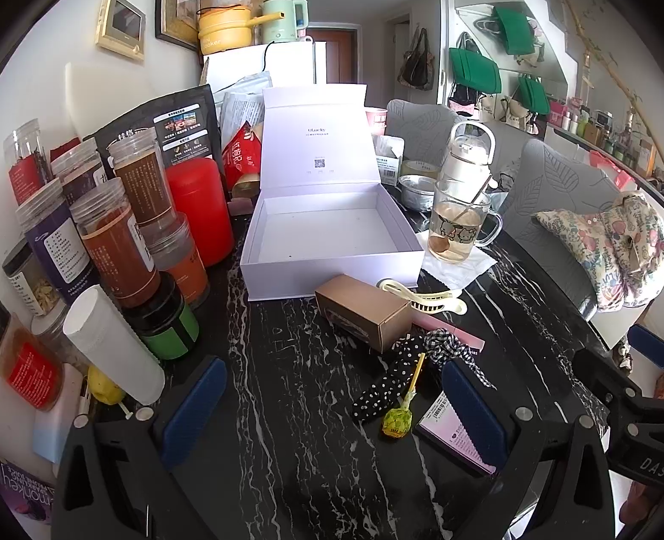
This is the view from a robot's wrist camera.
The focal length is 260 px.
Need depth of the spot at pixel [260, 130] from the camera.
That's 49 cm.

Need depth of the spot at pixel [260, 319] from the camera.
That's 30 cm.

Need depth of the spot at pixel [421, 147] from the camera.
That's 79 cm.

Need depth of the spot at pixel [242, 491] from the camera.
That's 15 cm.

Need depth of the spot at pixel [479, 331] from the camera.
That's 28 cm.

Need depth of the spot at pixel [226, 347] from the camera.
That's 27 cm.

